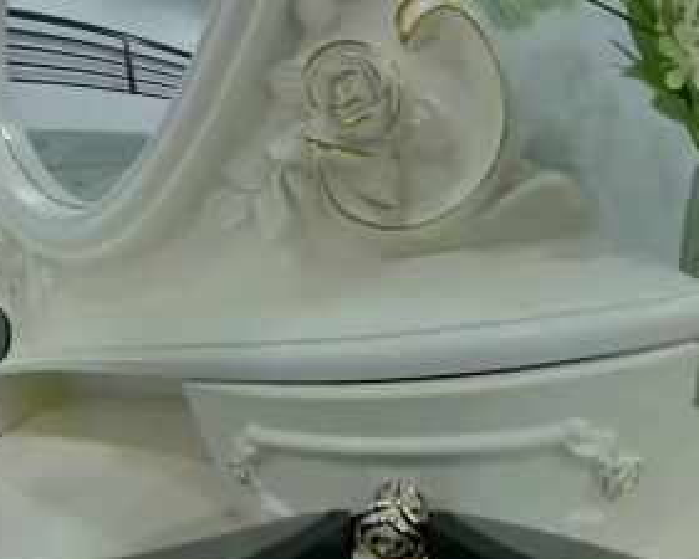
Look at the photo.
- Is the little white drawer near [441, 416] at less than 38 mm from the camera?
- no
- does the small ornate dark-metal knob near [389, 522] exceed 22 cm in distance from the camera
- no
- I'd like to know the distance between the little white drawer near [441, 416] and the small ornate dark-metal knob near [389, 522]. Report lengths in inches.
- 1.4 in
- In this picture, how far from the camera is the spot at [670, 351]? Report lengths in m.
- 0.077 m
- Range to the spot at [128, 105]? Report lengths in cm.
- 379.3 cm
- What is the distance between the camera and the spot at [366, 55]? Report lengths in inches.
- 7.7 in
